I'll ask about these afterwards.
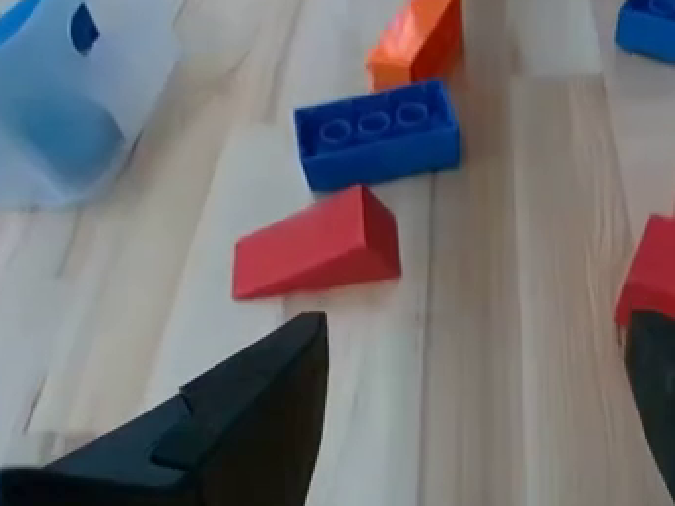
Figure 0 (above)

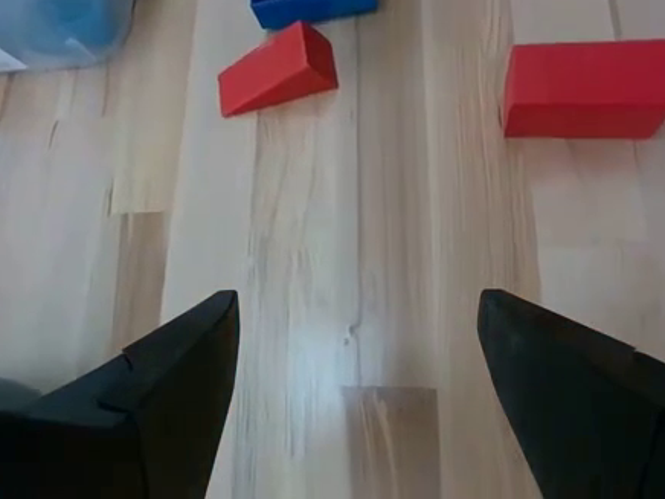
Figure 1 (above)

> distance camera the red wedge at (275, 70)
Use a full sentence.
The range from the camera to the red wedge at (275, 70) is 24.8 cm.
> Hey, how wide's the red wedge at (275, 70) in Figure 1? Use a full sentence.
The red wedge at (275, 70) in Figure 1 has a width of 3.3 cm.
